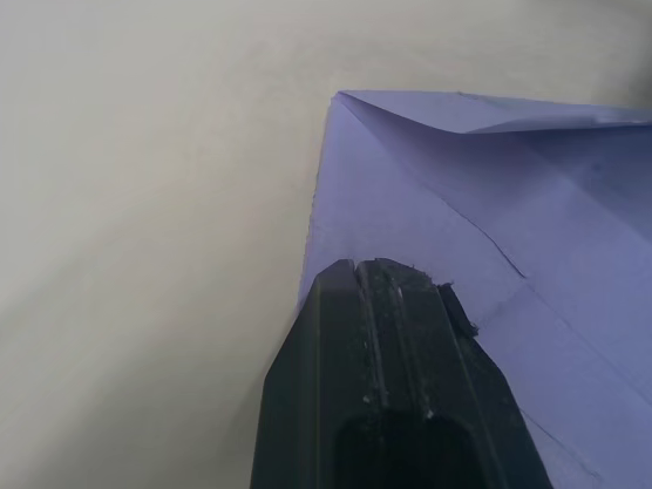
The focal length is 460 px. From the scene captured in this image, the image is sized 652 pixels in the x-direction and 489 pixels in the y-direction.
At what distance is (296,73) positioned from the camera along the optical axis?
15.5 centimetres

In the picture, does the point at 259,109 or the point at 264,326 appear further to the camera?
the point at 259,109

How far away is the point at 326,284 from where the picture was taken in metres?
0.075

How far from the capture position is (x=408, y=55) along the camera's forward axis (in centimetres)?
16.7

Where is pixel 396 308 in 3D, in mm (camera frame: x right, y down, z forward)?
(11, 10, 69)

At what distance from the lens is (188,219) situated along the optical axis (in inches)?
4.57

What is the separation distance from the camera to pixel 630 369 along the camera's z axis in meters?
0.097

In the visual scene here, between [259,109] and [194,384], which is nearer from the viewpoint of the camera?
[194,384]

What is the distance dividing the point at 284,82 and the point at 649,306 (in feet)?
0.394

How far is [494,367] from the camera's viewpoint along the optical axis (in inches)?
2.51

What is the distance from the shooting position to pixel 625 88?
165mm

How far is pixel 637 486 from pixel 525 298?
40mm

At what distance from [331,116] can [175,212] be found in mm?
50

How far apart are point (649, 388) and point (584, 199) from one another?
4.7cm

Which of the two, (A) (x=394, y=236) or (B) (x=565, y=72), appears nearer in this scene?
(A) (x=394, y=236)

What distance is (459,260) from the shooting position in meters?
0.106

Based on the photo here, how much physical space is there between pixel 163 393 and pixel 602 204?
0.113 meters

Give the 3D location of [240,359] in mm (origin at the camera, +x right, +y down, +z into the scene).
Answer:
(-18, 24, 97)

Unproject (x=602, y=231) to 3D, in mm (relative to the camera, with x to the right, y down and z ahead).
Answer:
(68, -3, 112)

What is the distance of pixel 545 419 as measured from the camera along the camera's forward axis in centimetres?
8.9

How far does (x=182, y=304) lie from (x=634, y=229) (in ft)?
0.362
